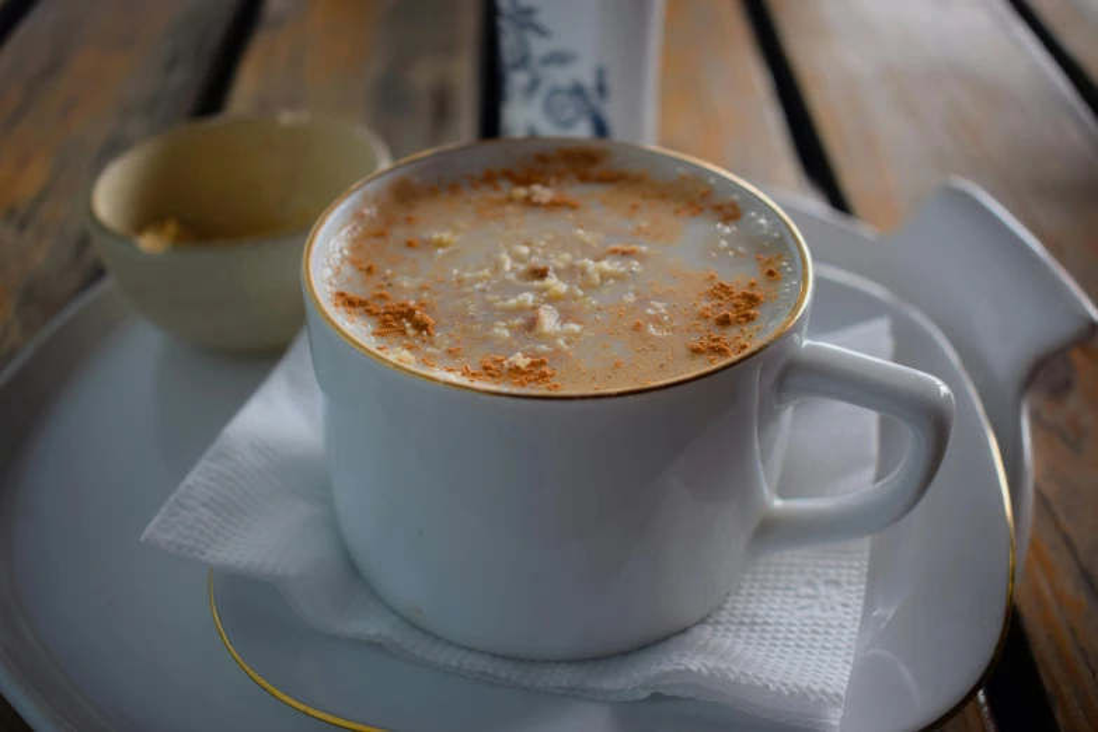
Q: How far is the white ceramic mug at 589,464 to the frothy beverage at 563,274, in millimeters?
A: approx. 49 mm
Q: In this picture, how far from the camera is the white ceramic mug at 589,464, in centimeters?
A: approx. 24.9 cm
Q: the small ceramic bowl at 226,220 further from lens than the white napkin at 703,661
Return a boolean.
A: true
